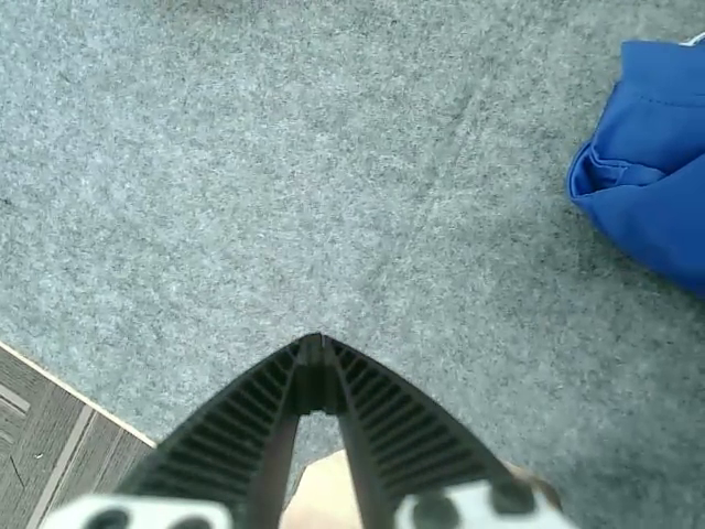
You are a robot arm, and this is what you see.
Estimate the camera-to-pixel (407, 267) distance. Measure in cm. 25.6 cm
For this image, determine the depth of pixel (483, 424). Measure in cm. 24.8 cm
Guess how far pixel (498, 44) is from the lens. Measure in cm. 24.5 cm
